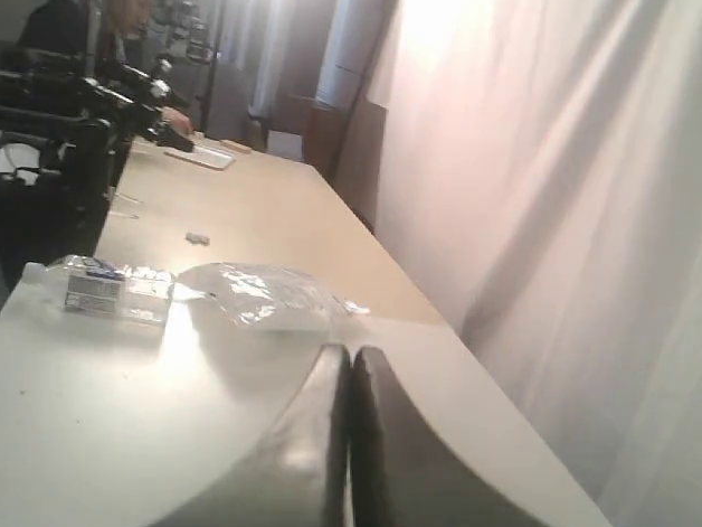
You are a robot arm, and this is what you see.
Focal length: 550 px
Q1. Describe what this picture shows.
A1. A gripper reaches over a long table where a clear plastic bottle lies on its side next to a crumpled clear plastic bag, with a curtain on the right and dark equipment and a person in the background on the left.

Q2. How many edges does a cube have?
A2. Twelve edges

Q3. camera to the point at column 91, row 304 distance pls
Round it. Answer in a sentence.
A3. The camera sees the point at column 91, row 304 at a depth of 0.64 m.

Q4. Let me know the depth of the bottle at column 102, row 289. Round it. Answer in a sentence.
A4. The camera is separated from the bottle at column 102, row 289 by 0.64 m.

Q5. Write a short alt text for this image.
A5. Gripper above a table with clear plastic items

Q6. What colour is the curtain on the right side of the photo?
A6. The curtain is white, with a slight pinkish tint.

